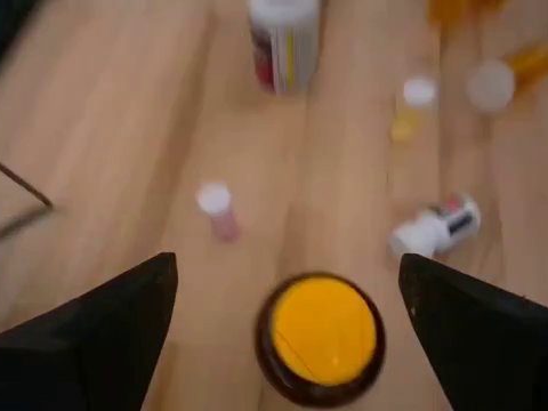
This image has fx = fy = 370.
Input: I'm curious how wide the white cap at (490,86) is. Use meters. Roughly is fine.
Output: To grasp the white cap at (490,86), the gripper must open about 0.04 m.
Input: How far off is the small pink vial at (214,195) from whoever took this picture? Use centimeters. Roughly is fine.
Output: Measured from the camera, the small pink vial at (214,195) is 29 cm away.
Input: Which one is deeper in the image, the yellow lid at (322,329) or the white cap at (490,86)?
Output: Looking at the white cap at (490,86) and the yellow lid at (322,329), the one further back is the white cap.
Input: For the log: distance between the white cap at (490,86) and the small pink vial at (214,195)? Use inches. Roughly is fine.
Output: Between the white cap at (490,86) and the small pink vial at (214,195), the distance is 11 in.
